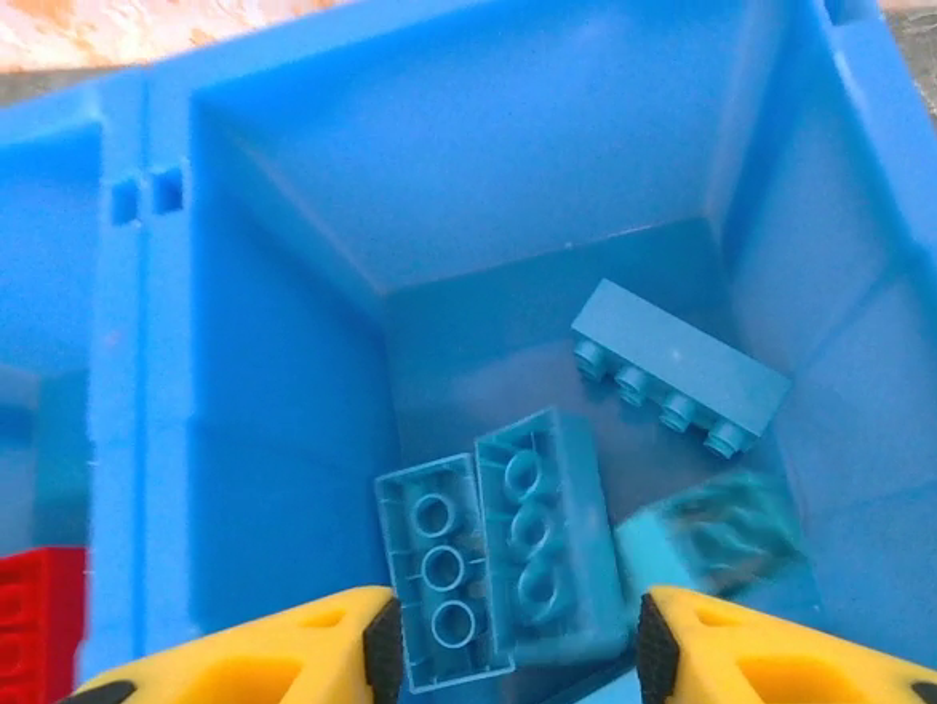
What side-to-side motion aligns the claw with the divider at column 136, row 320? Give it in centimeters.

7.7 centimeters left

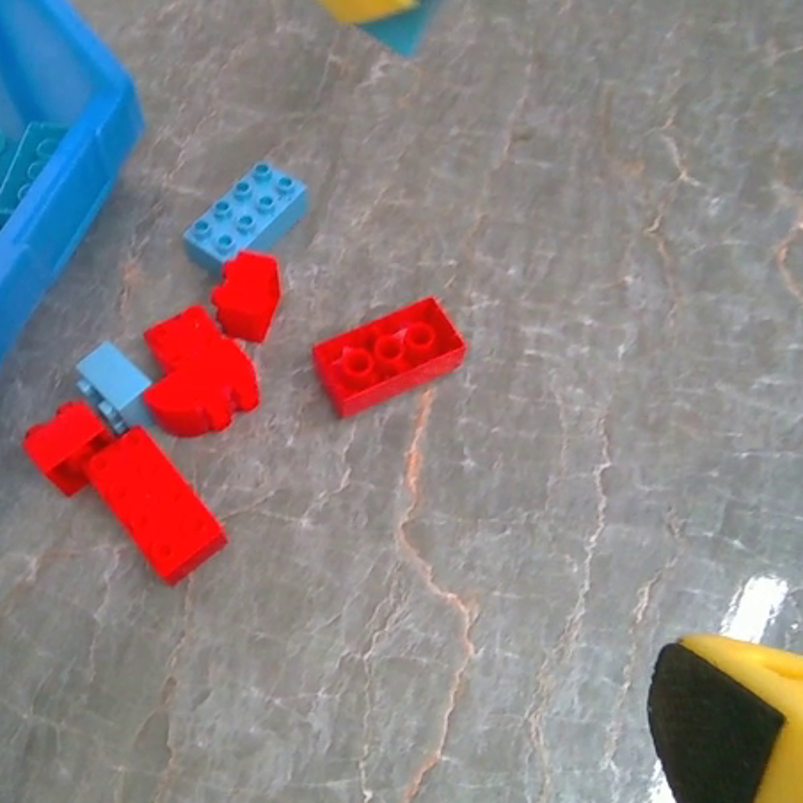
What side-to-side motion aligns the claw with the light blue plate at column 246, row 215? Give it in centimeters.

3.6 centimeters left

